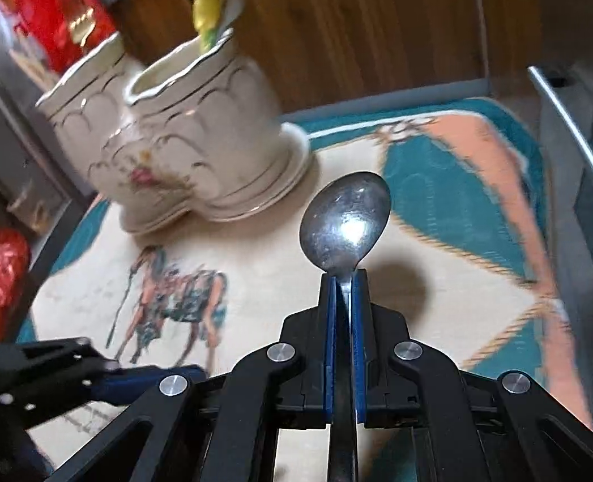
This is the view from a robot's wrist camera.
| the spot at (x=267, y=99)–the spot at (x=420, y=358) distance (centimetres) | 18 |
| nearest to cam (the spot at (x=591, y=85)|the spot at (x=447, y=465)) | spot at (x=447, y=465) |
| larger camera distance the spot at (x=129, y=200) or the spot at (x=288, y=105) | spot at (x=288, y=105) |
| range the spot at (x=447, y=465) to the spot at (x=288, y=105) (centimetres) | 123 |
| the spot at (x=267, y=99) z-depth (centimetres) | 20 |
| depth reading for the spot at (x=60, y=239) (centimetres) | 54 |
